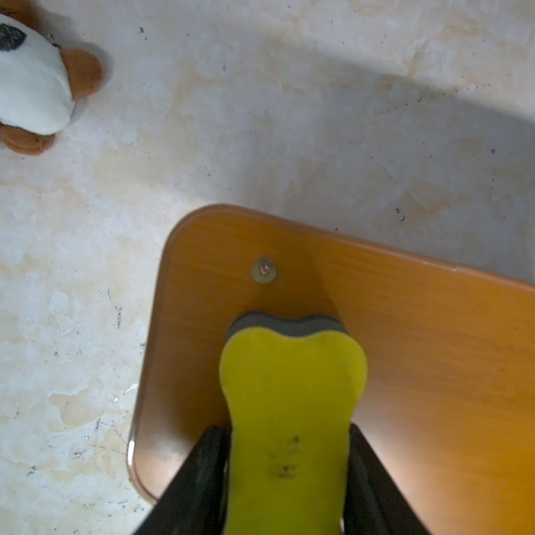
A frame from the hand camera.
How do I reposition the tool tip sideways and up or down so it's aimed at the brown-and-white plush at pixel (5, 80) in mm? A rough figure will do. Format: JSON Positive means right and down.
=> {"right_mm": -168, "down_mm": -103}
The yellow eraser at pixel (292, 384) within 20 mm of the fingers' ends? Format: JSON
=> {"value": false}
